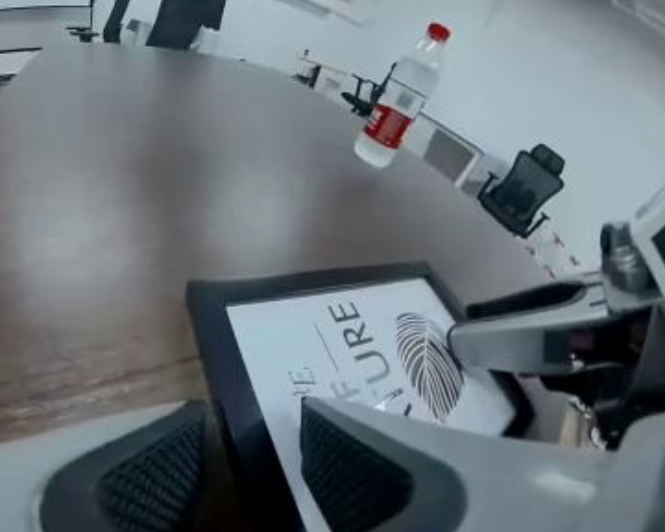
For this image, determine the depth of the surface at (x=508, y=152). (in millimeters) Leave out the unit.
2996
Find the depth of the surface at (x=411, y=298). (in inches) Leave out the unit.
8.4
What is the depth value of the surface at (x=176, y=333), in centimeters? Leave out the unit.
11.8
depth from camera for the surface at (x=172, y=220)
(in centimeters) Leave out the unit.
16.7
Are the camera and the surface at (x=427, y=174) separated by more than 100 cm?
No
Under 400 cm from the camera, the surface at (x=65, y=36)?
Yes
